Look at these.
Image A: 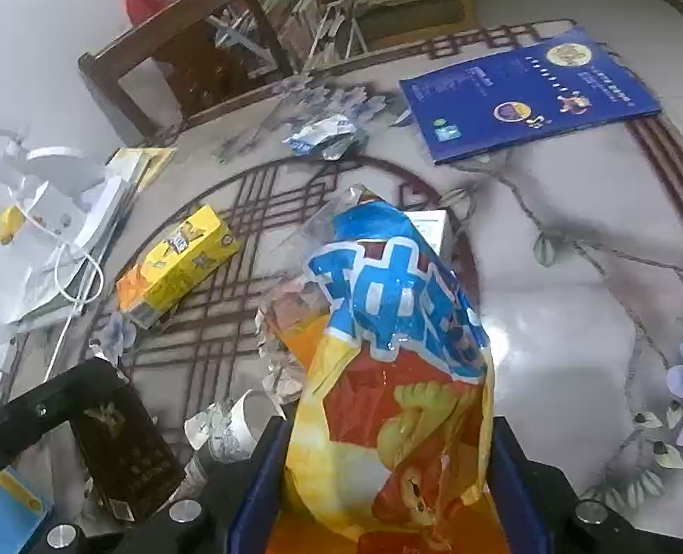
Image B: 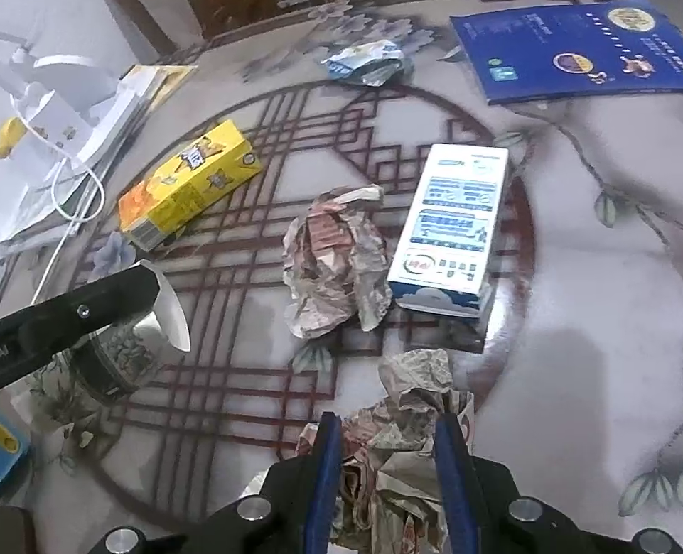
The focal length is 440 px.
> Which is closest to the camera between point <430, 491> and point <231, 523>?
point <231, 523>
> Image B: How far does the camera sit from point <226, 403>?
~27 cm
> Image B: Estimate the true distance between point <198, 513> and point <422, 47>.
~47 cm
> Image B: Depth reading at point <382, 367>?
~15 cm
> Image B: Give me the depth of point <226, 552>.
~6 cm
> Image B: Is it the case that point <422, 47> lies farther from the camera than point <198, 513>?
yep
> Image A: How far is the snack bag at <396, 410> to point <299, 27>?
~146 cm
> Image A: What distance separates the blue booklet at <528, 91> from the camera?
~41 cm
